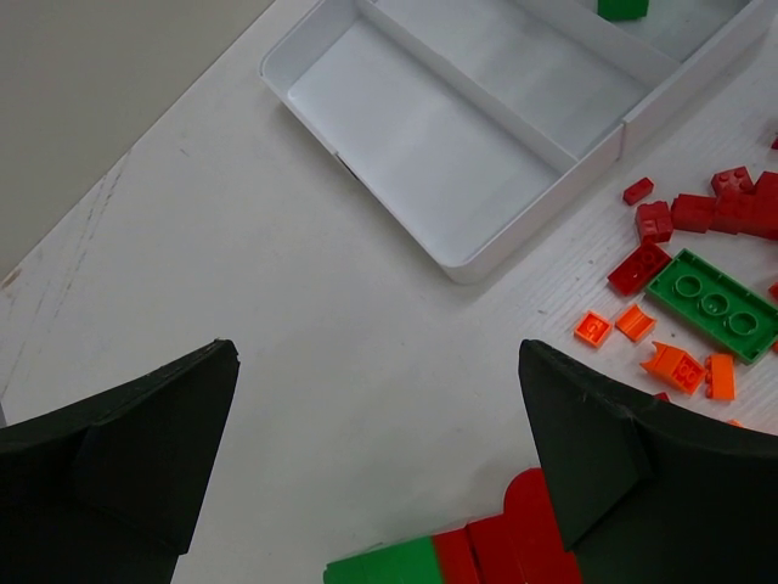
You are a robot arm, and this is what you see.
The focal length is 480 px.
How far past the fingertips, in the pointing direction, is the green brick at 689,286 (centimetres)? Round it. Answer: 9 cm
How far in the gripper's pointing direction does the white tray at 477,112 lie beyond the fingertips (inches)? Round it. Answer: 10 in
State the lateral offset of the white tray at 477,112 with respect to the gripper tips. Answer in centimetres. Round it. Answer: Right by 7 cm
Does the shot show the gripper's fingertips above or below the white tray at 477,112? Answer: Below
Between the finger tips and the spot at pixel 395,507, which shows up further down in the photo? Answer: The spot at pixel 395,507
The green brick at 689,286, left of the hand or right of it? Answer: Right
